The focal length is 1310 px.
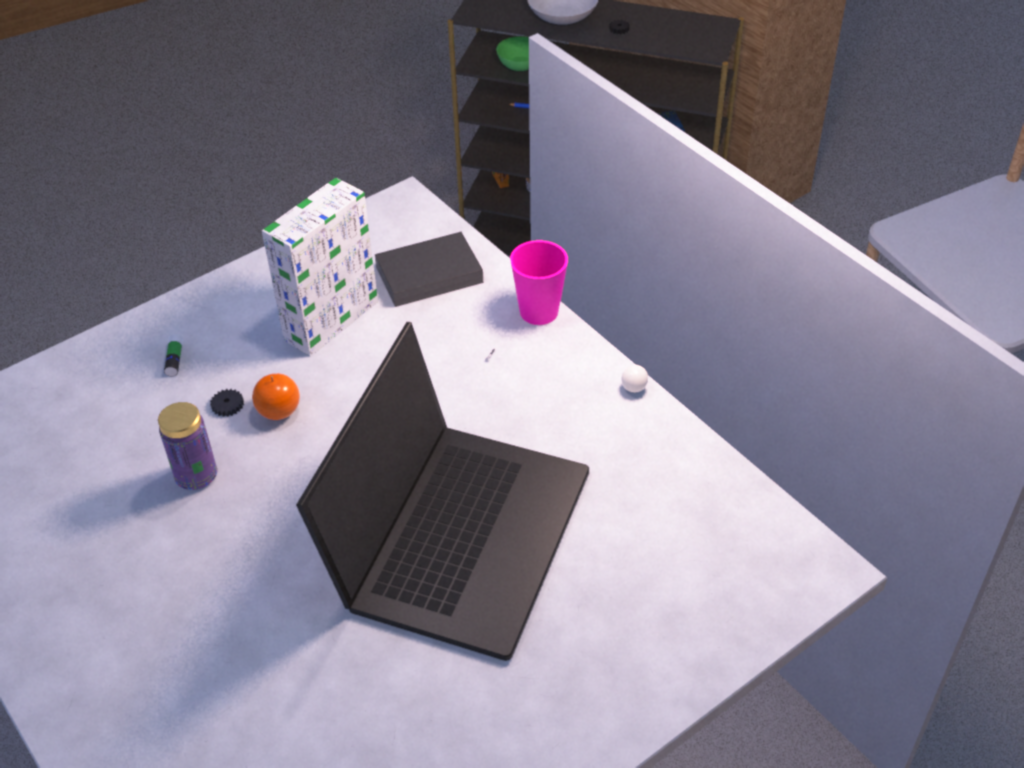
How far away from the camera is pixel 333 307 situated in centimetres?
198.1

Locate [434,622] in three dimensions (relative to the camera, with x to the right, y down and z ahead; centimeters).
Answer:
(-9.8, 30.0, 164.8)

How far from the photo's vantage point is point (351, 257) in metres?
1.961

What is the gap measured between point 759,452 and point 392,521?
82.1 cm

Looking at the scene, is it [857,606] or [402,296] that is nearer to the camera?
[857,606]

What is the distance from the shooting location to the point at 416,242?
2171 mm

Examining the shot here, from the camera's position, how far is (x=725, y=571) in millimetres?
1707

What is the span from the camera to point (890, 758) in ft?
7.973

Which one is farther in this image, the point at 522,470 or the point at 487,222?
the point at 487,222

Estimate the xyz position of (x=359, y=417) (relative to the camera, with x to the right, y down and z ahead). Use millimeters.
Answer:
(-191, 42, 1637)

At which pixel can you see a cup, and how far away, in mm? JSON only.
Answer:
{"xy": [539, 290], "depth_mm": 1963}

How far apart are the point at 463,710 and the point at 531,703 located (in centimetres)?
8.2

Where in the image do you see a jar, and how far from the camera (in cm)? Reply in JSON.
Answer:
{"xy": [187, 445], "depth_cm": 174.5}

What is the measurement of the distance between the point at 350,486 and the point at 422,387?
0.214 m

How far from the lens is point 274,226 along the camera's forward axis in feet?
6.108

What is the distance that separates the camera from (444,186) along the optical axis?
3726 mm

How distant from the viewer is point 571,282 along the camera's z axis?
257.2 cm

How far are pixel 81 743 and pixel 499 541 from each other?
569mm

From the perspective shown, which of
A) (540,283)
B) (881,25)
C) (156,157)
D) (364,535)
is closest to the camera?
(364,535)
